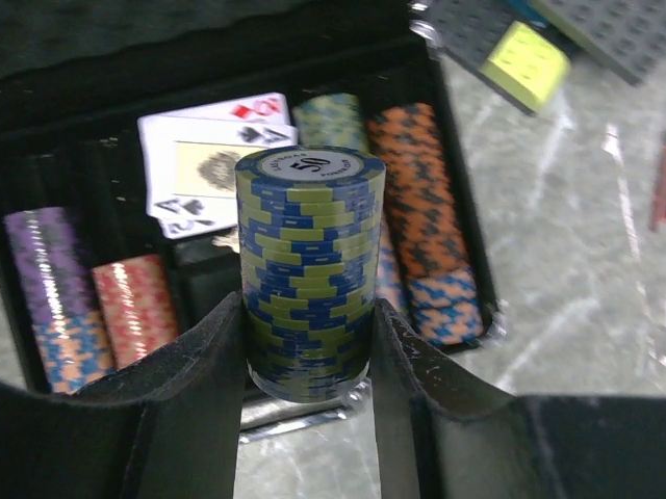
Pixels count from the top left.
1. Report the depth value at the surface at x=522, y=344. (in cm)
32.0
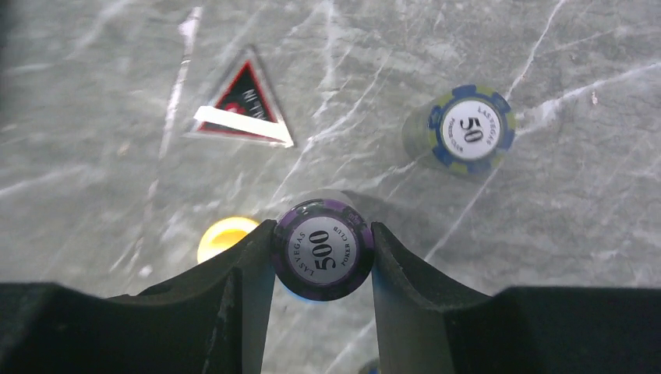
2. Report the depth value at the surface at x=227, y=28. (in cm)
21.3
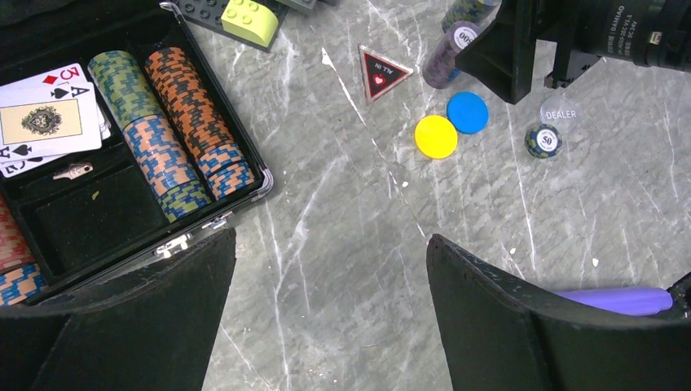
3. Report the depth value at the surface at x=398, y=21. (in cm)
41.1
